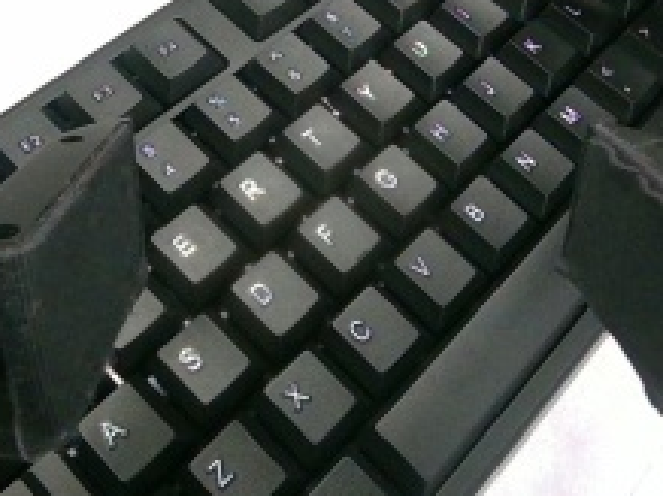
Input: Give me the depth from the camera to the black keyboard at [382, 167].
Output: Its depth is about 14.6 cm.
